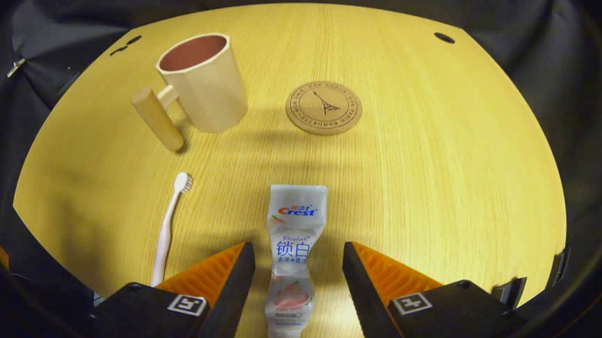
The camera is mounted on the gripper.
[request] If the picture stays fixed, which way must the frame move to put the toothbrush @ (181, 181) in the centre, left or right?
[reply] Left
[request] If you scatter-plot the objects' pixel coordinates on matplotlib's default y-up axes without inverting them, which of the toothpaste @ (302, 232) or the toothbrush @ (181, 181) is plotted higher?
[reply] The toothpaste
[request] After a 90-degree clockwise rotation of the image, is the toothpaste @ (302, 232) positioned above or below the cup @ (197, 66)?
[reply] Below
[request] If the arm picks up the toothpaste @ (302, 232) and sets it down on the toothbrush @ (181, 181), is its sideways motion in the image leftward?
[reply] Yes
